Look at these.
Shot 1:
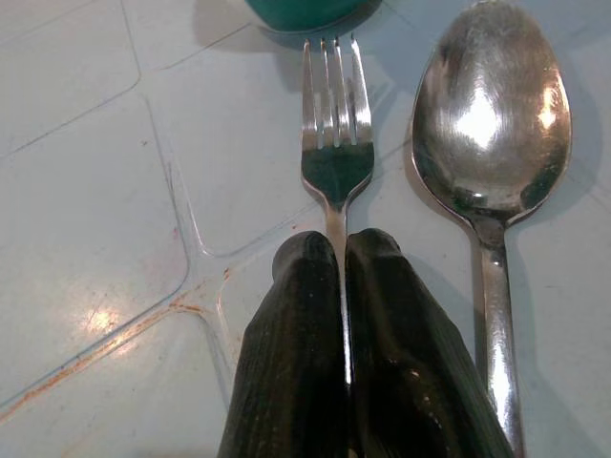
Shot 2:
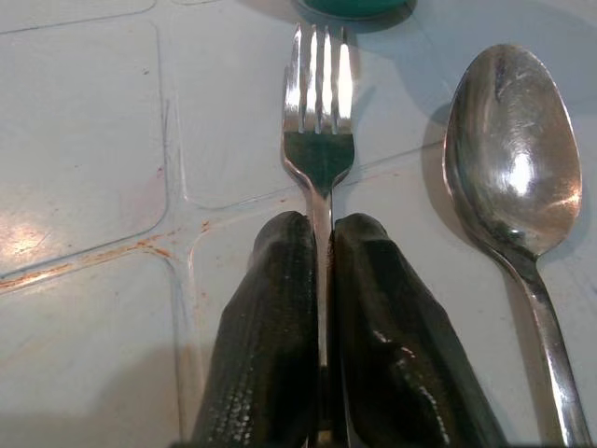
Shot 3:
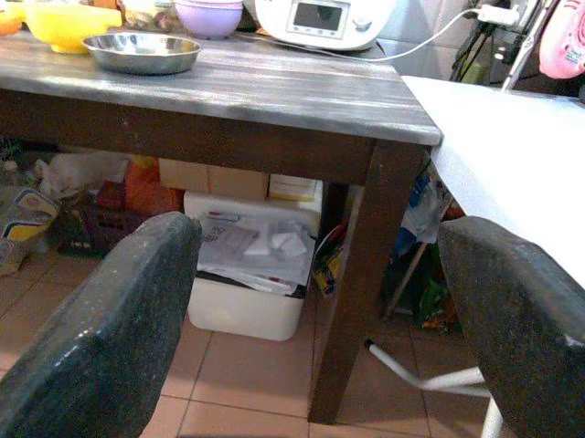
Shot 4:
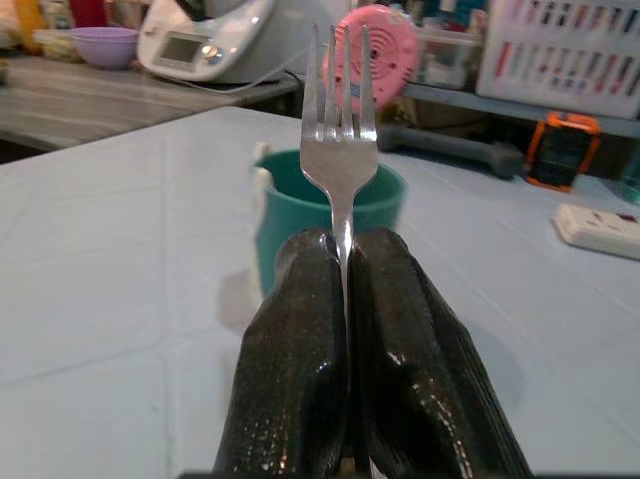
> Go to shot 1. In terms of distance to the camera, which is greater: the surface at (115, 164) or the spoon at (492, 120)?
the surface at (115, 164)
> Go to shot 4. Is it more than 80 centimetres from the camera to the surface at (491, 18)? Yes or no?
no
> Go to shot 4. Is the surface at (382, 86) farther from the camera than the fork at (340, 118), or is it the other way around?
the surface at (382, 86)
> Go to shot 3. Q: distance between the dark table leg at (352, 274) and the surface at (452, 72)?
around 69.1 centimetres
